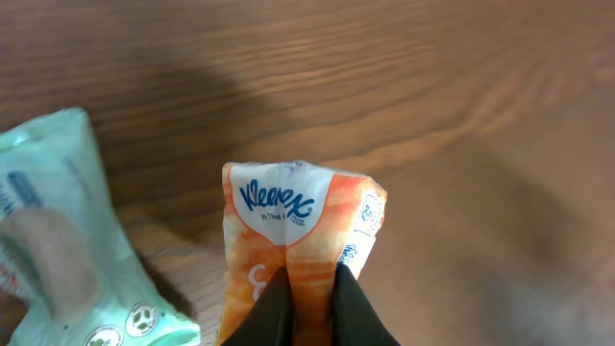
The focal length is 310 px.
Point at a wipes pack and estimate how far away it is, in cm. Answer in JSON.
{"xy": [304, 210], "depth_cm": 9.1}
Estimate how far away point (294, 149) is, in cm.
20.5
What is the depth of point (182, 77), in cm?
18.6
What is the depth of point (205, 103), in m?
0.189
